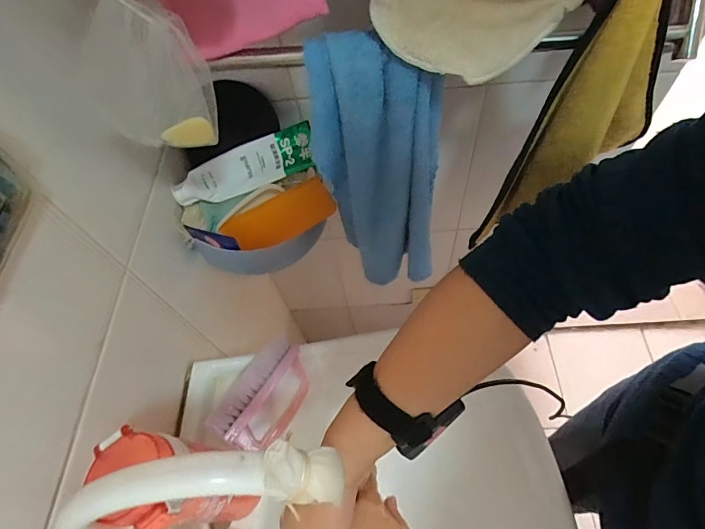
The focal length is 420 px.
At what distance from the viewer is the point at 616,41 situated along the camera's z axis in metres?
0.315

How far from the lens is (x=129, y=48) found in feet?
0.972

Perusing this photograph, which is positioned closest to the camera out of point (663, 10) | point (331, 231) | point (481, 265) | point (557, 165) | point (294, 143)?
point (481, 265)

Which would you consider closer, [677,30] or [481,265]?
[481,265]

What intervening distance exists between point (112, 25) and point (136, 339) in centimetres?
37.4

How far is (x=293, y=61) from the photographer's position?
13.83 inches

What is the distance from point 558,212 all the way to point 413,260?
310mm

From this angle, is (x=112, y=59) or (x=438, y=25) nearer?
(x=112, y=59)

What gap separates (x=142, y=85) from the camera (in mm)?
320

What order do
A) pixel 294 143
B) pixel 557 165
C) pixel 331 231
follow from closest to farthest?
pixel 557 165 → pixel 294 143 → pixel 331 231

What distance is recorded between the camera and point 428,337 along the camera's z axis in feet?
0.983

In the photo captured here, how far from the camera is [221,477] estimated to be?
0.234 metres

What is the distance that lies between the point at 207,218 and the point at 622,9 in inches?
19.13

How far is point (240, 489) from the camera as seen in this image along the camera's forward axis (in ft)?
0.769

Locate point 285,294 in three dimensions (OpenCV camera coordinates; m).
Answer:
(-0.166, 0.075, 1.061)

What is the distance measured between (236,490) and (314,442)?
0.986 feet

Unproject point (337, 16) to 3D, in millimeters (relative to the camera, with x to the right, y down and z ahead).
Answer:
(-18, -307, 512)

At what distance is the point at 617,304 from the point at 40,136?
44.0 centimetres

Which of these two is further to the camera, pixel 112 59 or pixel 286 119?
pixel 286 119

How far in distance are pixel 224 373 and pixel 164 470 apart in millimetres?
332

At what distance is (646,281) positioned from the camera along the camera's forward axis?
0.788 feet

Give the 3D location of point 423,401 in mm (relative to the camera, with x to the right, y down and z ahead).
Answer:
(53, 101, 307)

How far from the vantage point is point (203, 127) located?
0.364m
